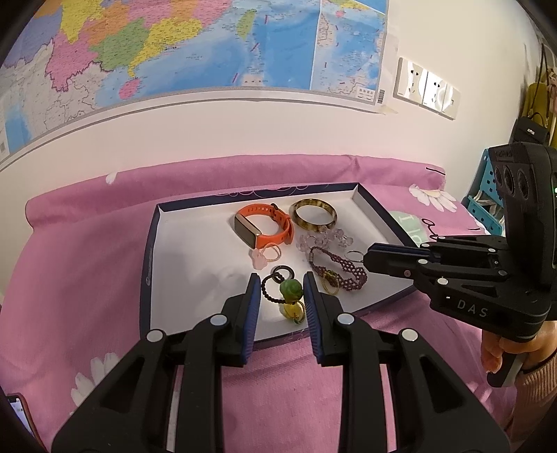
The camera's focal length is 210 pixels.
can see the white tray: true
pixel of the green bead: <291, 289>
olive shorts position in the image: no olive shorts visible
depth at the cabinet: no cabinet in view
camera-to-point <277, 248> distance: 0.241 meters
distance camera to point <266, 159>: 0.334 meters
